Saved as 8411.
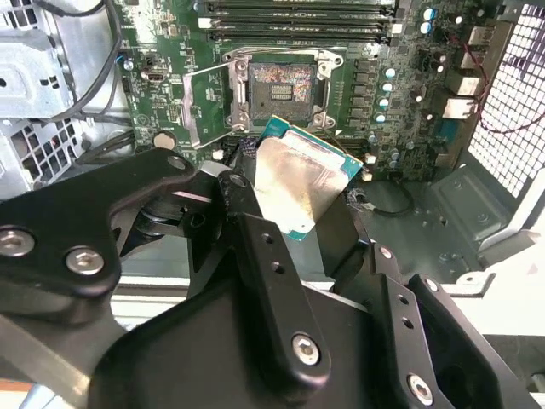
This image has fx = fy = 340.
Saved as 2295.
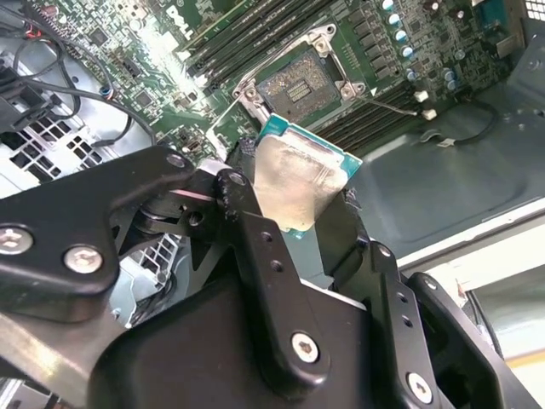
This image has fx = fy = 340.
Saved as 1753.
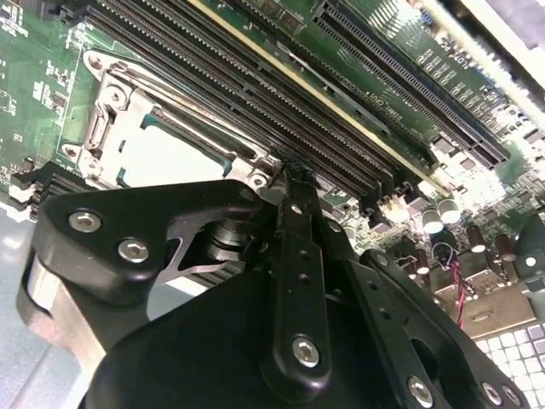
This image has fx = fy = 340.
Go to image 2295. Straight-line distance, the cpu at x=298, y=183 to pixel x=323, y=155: 1.6 cm.
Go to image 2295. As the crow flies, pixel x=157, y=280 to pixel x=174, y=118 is 16.0 cm.
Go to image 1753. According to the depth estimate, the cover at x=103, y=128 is 14.8 cm from the camera.
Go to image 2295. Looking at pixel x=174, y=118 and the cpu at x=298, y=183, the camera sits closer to the cpu at x=298, y=183.
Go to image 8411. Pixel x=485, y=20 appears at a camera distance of 25.9 cm.
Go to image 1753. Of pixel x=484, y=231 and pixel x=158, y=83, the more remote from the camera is pixel x=484, y=231.
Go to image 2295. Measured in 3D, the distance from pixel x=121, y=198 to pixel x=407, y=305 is 7.8 cm.
